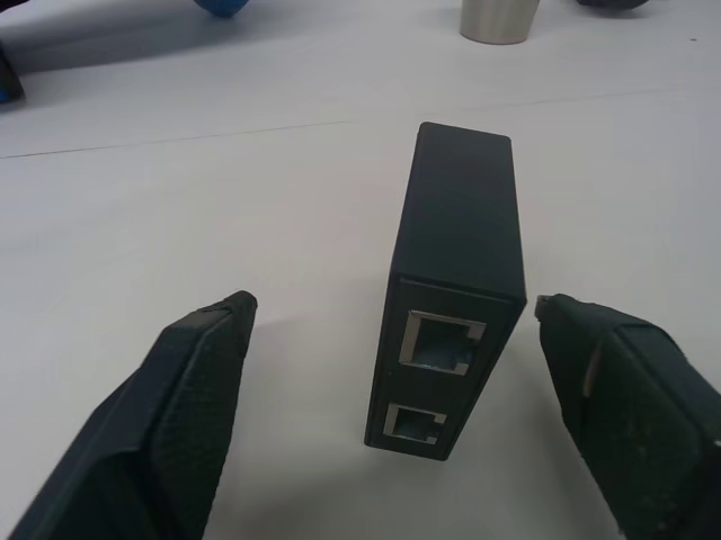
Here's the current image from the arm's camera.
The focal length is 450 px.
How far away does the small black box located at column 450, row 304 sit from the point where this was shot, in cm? 7.5
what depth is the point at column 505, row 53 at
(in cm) 28.0
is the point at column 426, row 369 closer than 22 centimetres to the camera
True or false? true
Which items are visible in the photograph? Black box with two ports, gripper jaws, blue object, light grey cup-like object, dark objects at the edges
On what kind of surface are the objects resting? A flat, white surface
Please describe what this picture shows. A black box-shaped device with two square ports on its front stands between the dark jaws of a gripper, with a few partly visible objects in the background.
